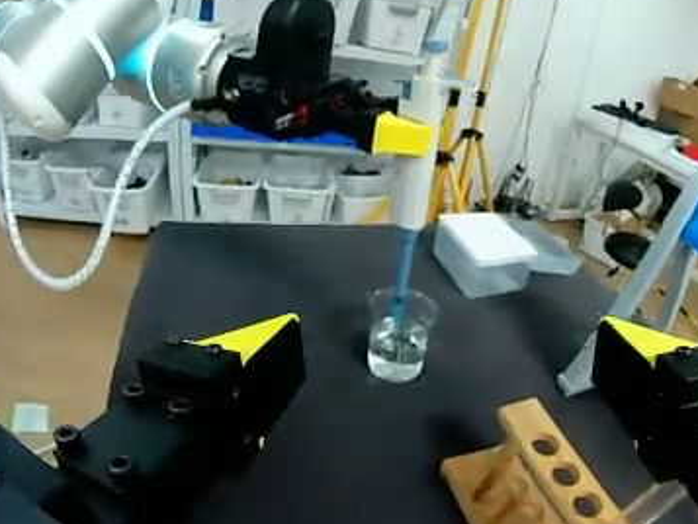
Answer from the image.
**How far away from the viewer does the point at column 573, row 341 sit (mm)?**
Estimated at 474 millimetres.

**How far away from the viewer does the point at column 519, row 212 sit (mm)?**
Estimated at 2559 millimetres.

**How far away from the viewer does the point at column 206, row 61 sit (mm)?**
Estimated at 308 millimetres.

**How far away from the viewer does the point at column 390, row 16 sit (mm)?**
Estimated at 1423 millimetres.

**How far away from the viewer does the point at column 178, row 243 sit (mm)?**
Estimated at 584 millimetres.

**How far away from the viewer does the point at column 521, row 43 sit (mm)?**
Estimated at 2079 millimetres.

